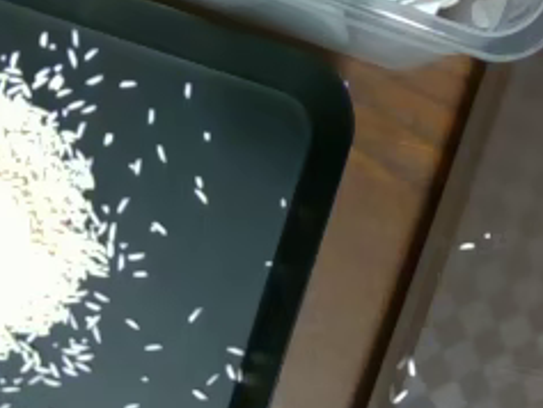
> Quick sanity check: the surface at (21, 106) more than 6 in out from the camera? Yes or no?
yes
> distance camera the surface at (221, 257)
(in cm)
It's about 29.5 cm away.
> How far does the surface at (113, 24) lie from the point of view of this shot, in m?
0.286 m, roughly.
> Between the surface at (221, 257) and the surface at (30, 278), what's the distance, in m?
0.072 m
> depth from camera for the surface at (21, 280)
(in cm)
The surface at (21, 280) sits about 29.0 cm away.
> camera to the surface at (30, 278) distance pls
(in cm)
That's 29.0 cm.
